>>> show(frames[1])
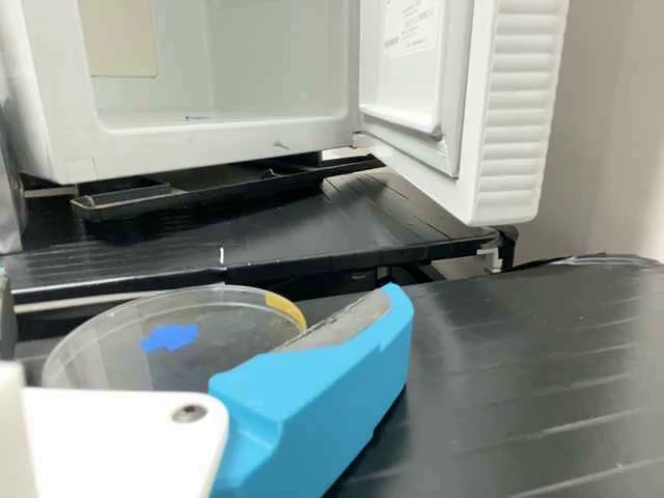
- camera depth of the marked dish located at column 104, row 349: 6.9 inches
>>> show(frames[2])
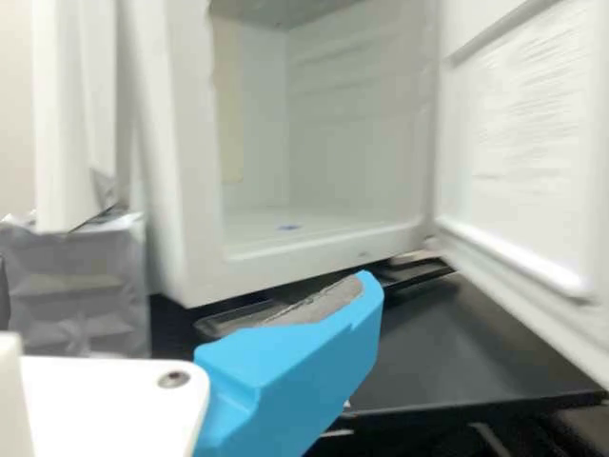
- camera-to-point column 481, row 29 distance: 14.0 inches
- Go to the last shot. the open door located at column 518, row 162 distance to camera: 12.0 inches
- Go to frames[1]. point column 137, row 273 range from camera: 11.1 inches
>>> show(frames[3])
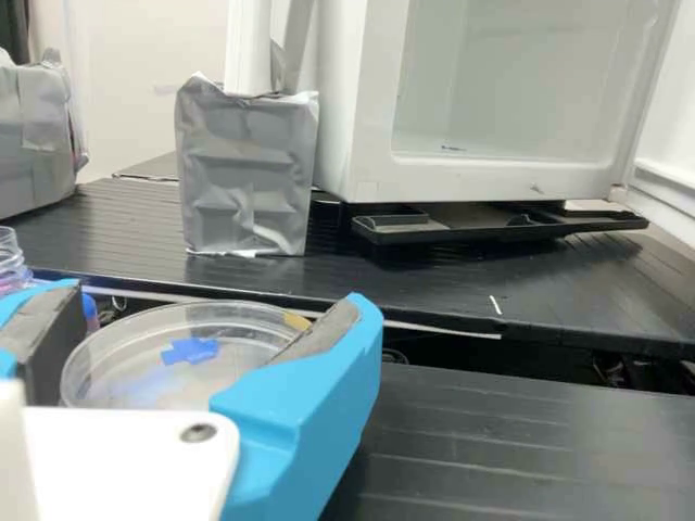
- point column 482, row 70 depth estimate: 25.4 inches
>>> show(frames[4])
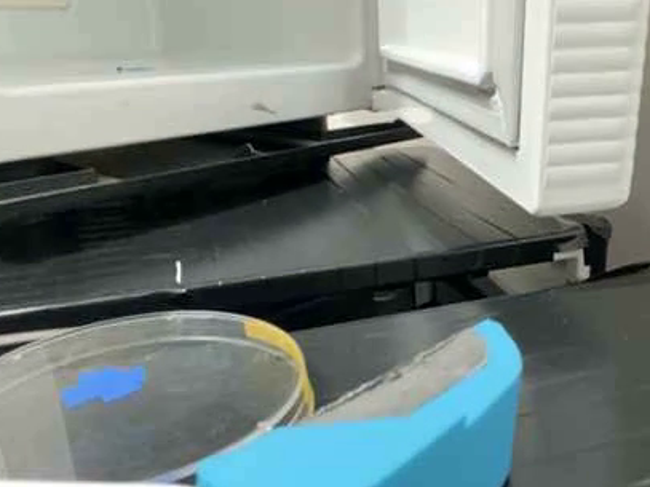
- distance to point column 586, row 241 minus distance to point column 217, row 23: -12.8 inches
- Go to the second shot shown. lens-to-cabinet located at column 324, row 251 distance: 16.4 inches
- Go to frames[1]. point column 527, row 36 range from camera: 7.9 inches
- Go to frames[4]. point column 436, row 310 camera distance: 9.7 inches
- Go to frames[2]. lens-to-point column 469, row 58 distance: 15.4 inches
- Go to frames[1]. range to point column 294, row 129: 18.7 inches
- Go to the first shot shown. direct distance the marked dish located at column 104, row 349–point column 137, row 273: 4.5 inches
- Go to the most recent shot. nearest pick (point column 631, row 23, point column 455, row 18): point column 631, row 23
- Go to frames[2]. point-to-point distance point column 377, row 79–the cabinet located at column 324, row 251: 10.0 inches
